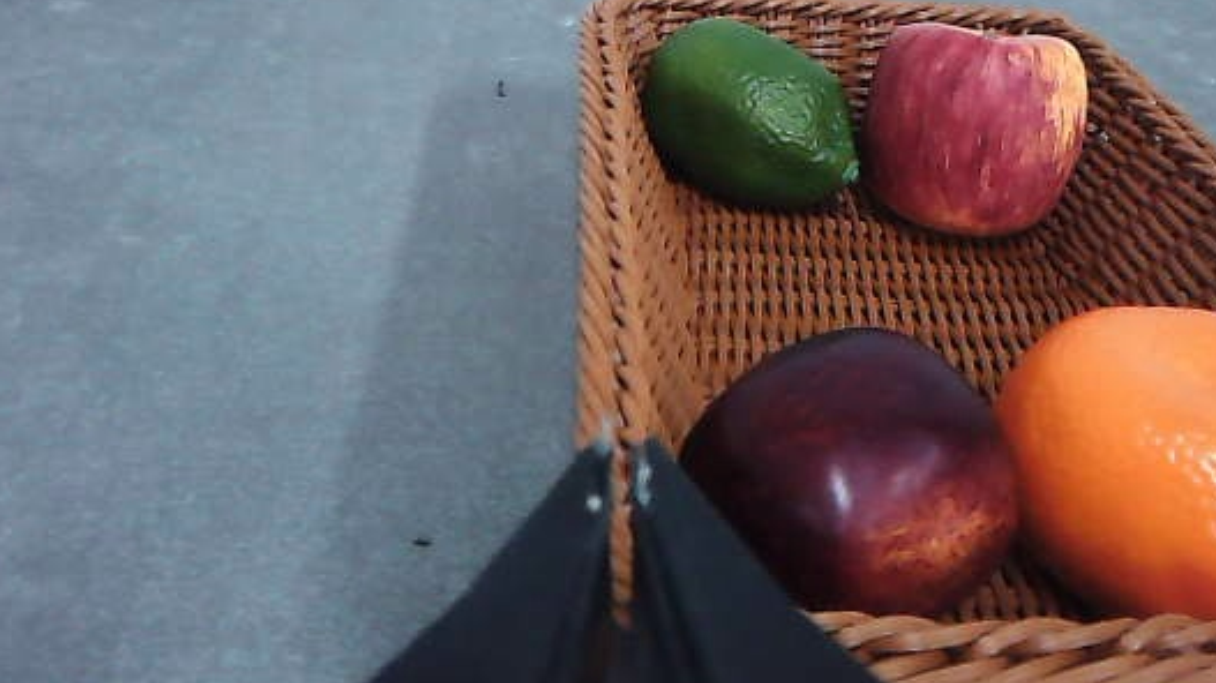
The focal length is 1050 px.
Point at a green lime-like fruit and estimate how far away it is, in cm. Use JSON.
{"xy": [748, 109], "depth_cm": 34.8}
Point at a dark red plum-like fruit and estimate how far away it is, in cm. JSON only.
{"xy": [859, 467], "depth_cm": 19.7}
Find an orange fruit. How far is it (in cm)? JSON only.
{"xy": [1182, 462], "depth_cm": 20.6}
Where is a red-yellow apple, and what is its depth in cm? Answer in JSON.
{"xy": [974, 125], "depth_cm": 33.0}
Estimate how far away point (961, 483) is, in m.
0.20
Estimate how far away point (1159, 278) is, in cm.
31.6
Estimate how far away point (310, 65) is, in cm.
46.9
